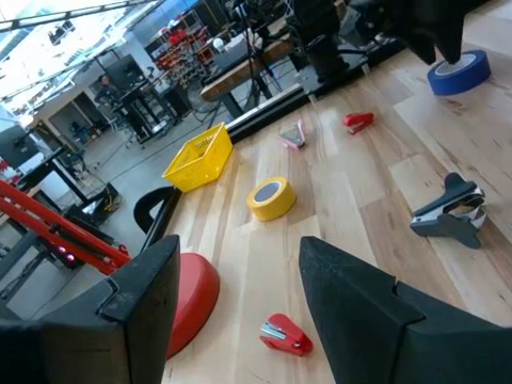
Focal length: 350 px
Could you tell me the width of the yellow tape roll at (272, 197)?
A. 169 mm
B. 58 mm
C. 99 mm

B

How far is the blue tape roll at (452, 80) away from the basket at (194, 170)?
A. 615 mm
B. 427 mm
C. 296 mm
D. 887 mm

B

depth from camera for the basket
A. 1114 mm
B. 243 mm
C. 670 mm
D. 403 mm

C

